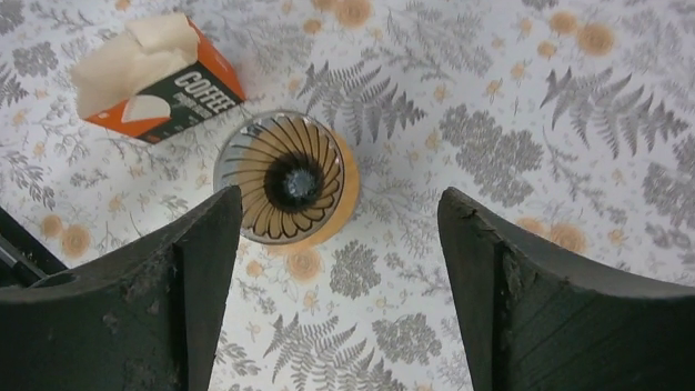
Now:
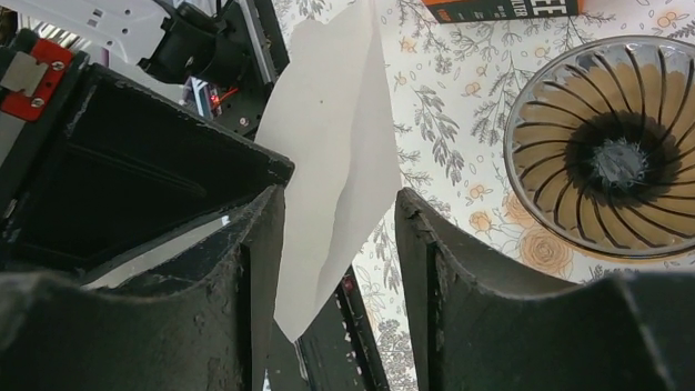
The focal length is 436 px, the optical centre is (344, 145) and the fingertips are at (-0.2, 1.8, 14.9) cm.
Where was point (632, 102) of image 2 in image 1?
[282, 148]
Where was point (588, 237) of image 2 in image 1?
[306, 228]
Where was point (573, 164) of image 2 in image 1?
[273, 198]
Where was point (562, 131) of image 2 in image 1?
[256, 182]
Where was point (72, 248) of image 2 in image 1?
out of view
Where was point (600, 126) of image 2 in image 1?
[276, 169]
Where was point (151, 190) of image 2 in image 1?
out of view
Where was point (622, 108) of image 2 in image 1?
[279, 154]
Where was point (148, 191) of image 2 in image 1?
out of view
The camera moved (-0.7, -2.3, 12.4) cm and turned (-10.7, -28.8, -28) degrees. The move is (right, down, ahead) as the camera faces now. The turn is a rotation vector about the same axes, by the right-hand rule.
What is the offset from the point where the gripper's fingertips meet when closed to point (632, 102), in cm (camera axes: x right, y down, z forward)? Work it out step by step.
In image 1: (282, 148)
Lens distortion: small
With the camera's turn undone = (282, 148) rotated by (10.7, 28.8, 28) degrees = (529, 90)
Parallax in x = 529 - 632 = -103 px
Pixels from centre = 529 - 344 = 185 px
Depth = (focal length * move right - pixels from centre * move ahead) / parallax = (436 * (-0.7) - 185 * 12.4) / (-103) = (-305.2 - 2294) / (-103) = -2599.2 / (-103) = 25.2 cm
Right of the camera ~ 16.8 cm
Down from the camera ~ -2.5 cm
Offset = (right, down, depth) - fingertips = (16.8, -2.5, 25.2) - (-0.2, 1.8, 14.9) = (17.0, -4.3, 10.3) cm
Between the fingers? no
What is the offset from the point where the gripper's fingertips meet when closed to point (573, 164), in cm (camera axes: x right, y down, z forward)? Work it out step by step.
In image 1: (273, 198)
Lens distortion: small
With the camera's turn undone = (273, 198) rotated by (10.7, 28.8, 28) degrees = (493, 132)
Parallax in x = 493 - 573 = -80 px
Pixels from centre = 493 - 344 = 149 px
Depth = (focal length * move right - pixels from centre * move ahead) / parallax = (436 * (-0.7) - 149 * 12.4) / (-80) = (-305.2 - 1847.6) / (-80) = -2152.8 / (-80) = 26.9 cm
Right of the camera = (x - centre x) * depth / focal length = (573 - 344) * 26.9 / 436 = 14.1 cm
Down from the camera = (y - centre y) * depth / focal length = (164 - 145) * 26.9 / 436 = 1.2 cm
Offset = (right, down, depth) - fingertips = (14.1, 1.2, 26.9) - (-0.2, 1.8, 14.9) = (14.3, -0.6, 12.0) cm
Between the fingers? no
